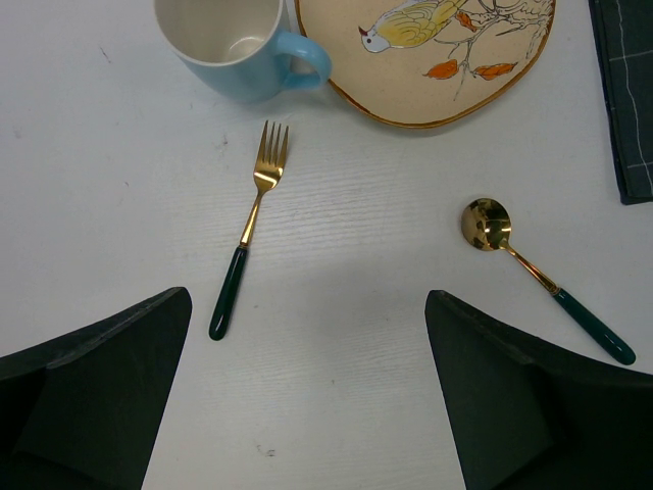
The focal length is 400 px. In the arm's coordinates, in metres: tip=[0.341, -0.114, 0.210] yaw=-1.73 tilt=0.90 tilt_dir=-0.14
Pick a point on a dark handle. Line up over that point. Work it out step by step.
Dark handle: pixel (593, 326)
Going straight down, the gripper lands at: (323, 275)
Offset right in the image ≈ 0.222 m
Offset up in the image ≈ -0.040 m
Image right, in the arm's axes = (cos(yaw), sin(yaw)) = (cos(-1.73), sin(-1.73)) = (-0.159, -0.987)
Image up, in the arm's axes = (-sin(yaw), cos(yaw)) = (0.987, -0.159)
Move = offset right × image right + offset up × image up = 0.222 × (-0.159, -0.987) + (-0.040) × (0.987, -0.159) = (-0.075, -0.213) m
Goal = tip + move = (0.341, -0.114) + (-0.075, -0.213) = (0.266, -0.327) m
Distance to move = √((-0.075)² + (-0.213)²) = 0.226 m
Lined up to begin with (within 0.02 m)? 0.226 ≥ 0.02, so no
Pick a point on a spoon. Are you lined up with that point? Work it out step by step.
Spoon: pixel (486, 219)
Going straight down, the gripper lands at: (323, 275)
Offset right in the image ≈ 0.130 m
Offset up in the image ≈ 0.045 m
Image right, in the arm's axes = (cos(yaw), sin(yaw)) = (cos(-1.73), sin(-1.73)) = (-0.159, -0.987)
Image up, in the arm's axes = (-sin(yaw), cos(yaw)) = (0.987, -0.159)
Move = offset right × image right + offset up × image up = 0.130 × (-0.159, -0.987) + 0.045 × (0.987, -0.159) = (0.024, -0.135) m
Goal = tip + move = (0.341, -0.114) + (0.024, -0.135) = (0.365, -0.249) m
Distance to move = √(0.024² + (-0.135)²) = 0.137 m
Lined up (within 0.02 m)? 0.137 ≥ 0.02, so no
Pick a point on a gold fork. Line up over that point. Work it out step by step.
Gold fork: pixel (270, 160)
Going straight down, the gripper lands at: (323, 275)
Offset right in the image ≈ -0.044 m
Offset up in the image ≈ 0.096 m
Image right, in the arm's axes = (cos(yaw), sin(yaw)) = (cos(-1.73), sin(-1.73)) = (-0.159, -0.987)
Image up, in the arm's axes = (-sin(yaw), cos(yaw)) = (0.987, -0.159)
Move = offset right × image right + offset up × image up = -0.044 × (-0.159, -0.987) + 0.096 × (0.987, -0.159) = (0.102, 0.028) m
Goal = tip + move = (0.341, -0.114) + (0.102, 0.028) = (0.443, -0.086) m
Distance to move = √(0.102² + 0.028²) = 0.106 m
Lined up to begin with (within 0.02 m)? 0.106 ≥ 0.02, so no
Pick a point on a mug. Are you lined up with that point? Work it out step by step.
Mug: pixel (237, 43)
Going straight down, the gripper lands at: (323, 275)
Offset right in the image ≈ -0.073 m
Offset up in the image ≈ 0.197 m
Image right, in the arm's axes = (cos(yaw), sin(yaw)) = (cos(-1.73), sin(-1.73)) = (-0.159, -0.987)
Image up, in the arm's axes = (-sin(yaw), cos(yaw)) = (0.987, -0.159)
Move = offset right × image right + offset up × image up = -0.073 × (-0.159, -0.987) + 0.197 × (0.987, -0.159) = (0.206, 0.041) m
Goal = tip + move = (0.341, -0.114) + (0.206, 0.041) = (0.547, -0.073) m
Distance to move = √(0.206² + 0.041²) = 0.210 m
Lined up (within 0.02 m)? 0.210 ≥ 0.02, so no
